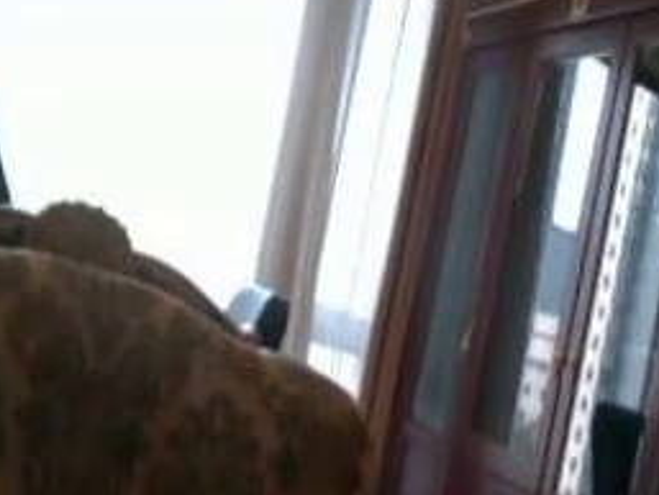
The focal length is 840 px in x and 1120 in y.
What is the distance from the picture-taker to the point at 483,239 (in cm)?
305.8

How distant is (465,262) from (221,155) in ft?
3.307

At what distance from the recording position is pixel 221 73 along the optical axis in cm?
342.4

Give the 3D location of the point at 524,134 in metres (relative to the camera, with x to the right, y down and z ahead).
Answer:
(0.704, -0.307, 2.958)

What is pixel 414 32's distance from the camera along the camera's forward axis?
3575 millimetres

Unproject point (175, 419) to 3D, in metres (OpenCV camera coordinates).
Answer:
(-0.230, 0.200, 1.332)

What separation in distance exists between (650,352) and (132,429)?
1.465m

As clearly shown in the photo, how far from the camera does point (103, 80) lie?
3.309 metres

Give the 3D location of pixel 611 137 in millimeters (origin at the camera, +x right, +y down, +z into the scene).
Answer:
(867, -259, 2485)

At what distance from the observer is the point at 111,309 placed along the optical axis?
52.89 inches

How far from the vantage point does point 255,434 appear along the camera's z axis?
1.379 m

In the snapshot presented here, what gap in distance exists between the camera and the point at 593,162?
2.514m

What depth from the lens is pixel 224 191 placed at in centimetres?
343.2

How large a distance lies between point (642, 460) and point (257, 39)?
2036 millimetres

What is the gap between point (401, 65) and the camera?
139.68 inches

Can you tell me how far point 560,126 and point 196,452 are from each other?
6.040 feet

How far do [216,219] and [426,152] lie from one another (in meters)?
0.874

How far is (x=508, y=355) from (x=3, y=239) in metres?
1.790
